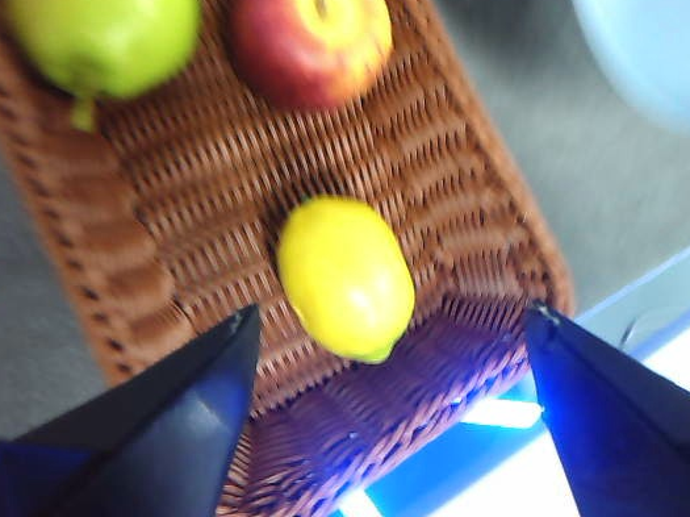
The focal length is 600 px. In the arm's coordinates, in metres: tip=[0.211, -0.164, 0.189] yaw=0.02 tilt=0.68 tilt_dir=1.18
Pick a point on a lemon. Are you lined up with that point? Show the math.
Lemon: pixel (346, 279)
Spot straight below the gripper: (286, 344)
Offset right in the image ≈ 0.018 m
Offset up in the image ≈ 0.027 m
Image right, in the arm's axes = (cos(yaw), sin(yaw)) = (cos(0.02), sin(0.02)) = (1.000, 0.020)
Image up, in the arm's axes = (-sin(yaw), cos(yaw)) = (-0.020, 1.000)
Move = offset right * image right + offset up * image up = 0.018 * (1.000, 0.020) + 0.027 * (-0.020, 1.000) = (0.017, 0.027) m
Target = tip + move = (0.211, -0.164) + (0.017, 0.027) = (0.228, -0.137) m
Length of the move = sqrt(0.017^2 + 0.027^2) = 0.032 m
Lined up (within 0.02 m)? 0.032 >= 0.02, so no
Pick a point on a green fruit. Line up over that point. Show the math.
Green fruit: pixel (103, 9)
Spot straight below the gripper: (286, 344)
Offset right in the image ≈ -0.085 m
Offset up in the image ≈ 0.124 m
Image right, in the arm's axes = (cos(yaw), sin(yaw)) = (cos(0.02), sin(0.02)) = (1.000, 0.020)
Image up, in the arm's axes = (-sin(yaw), cos(yaw)) = (-0.020, 1.000)
Move = offset right * image right + offset up * image up = -0.085 * (1.000, 0.020) + 0.124 * (-0.020, 1.000) = (-0.087, 0.122) m
Target = tip + move = (0.211, -0.164) + (-0.087, 0.122) = (0.124, -0.042) m
Length of the move = sqrt((-0.087)^2 + 0.122^2) = 0.150 m
Lined up before the move (within 0.02 m)? 0.150 >= 0.02, so no
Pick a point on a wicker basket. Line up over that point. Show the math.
Wicker basket: pixel (158, 211)
Spot straight below the gripper: (286, 344)
Offset right in the image ≈ -0.064 m
Offset up in the image ≈ 0.062 m
Image right, in the arm's axes = (cos(yaw), sin(yaw)) = (cos(0.02), sin(0.02)) = (1.000, 0.020)
Image up, in the arm's axes = (-sin(yaw), cos(yaw)) = (-0.020, 1.000)
Move = offset right * image right + offset up * image up = -0.064 * (1.000, 0.020) + 0.062 * (-0.020, 1.000) = (-0.065, 0.061) m
Target = tip + move = (0.211, -0.164) + (-0.065, 0.061) = (0.146, -0.103) m
Length of the move = sqrt((-0.065)^2 + 0.061^2) = 0.089 m
Lined up before the move (within 0.02 m)? 0.089 >= 0.02, so no
